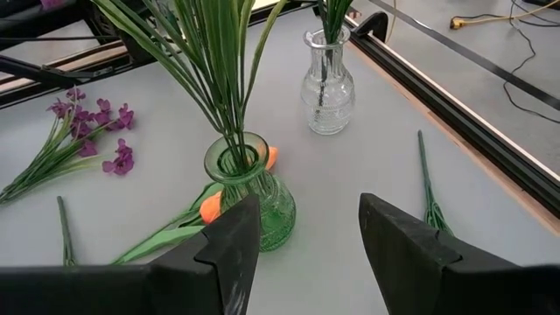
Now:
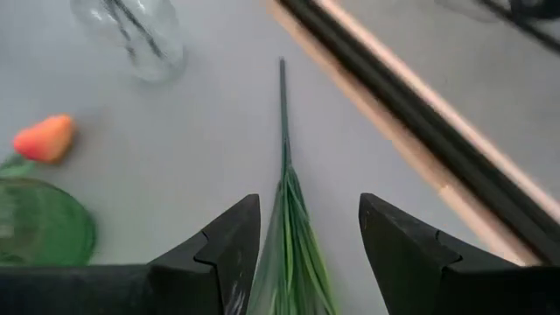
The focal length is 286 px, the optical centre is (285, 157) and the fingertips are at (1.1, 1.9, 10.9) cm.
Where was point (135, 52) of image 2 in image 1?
[320, 113]
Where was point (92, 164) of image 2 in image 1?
[287, 179]
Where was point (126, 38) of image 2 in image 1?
[321, 104]
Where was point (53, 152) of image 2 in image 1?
[267, 167]
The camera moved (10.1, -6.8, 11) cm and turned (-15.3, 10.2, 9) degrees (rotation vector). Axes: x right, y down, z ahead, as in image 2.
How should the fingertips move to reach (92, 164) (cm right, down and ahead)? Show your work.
Same point in image 1: (287, 179)
Lens distortion: small
Corrected for the turn = (287, 179) rotated by (15.3, -10.2, -9) degrees = (233, 105)
Parallax in x = 233 - 92 = 141 px
Pixels from centre = 233 - 285 = -52 px
Depth = (focal length * move right - pixels from centre * move ahead) / parallax = (286 * 10.1 - (-52) * 11) / 141 = (2888.6 - (-572)) / 141 = 3460.6 / 141 = 24.5 cm
Right of the camera ≈ -16.8 cm
Down from the camera ≈ 0.6 cm
Offset = (right, down, depth) - fingertips = (-16.8, 0.6, 24.5) - (1.1, 1.9, 10.9) = (-17.9, -1.3, 13.6) cm
Is that point where the fingertips would close? no
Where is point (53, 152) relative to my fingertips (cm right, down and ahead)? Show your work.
Same point in image 1: (267, 167)
Lens distortion: small
Corrected for the turn = (267, 167) rotated by (15.3, -10.2, -9) degrees = (209, 96)
Parallax in x = 209 - 53 = 156 px
Pixels from centre = 209 - 285 = -76 px
Depth = (focal length * move right - pixels from centre * move ahead) / parallax = (286 * 10.1 - (-76) * 11) / 156 = (2888.6 - (-836)) / 156 = 3724.6 / 156 = 23.9 cm
Right of the camera ≈ -19.7 cm
Down from the camera ≈ -0.4 cm
Offset = (right, down, depth) - fingertips = (-19.7, -0.4, 23.9) - (1.1, 1.9, 10.9) = (-20.8, -2.3, 13.0) cm
Is that point where the fingertips would close? no
